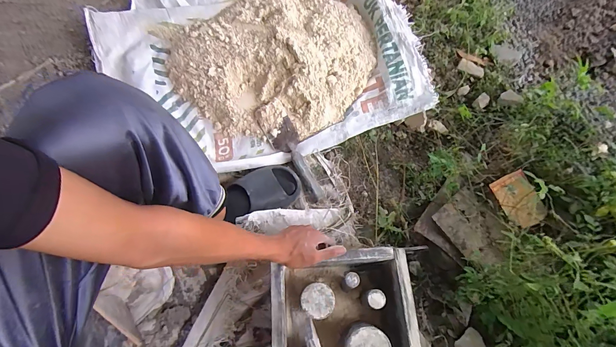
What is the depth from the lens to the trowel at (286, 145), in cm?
75.9
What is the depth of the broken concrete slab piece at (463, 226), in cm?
67.9
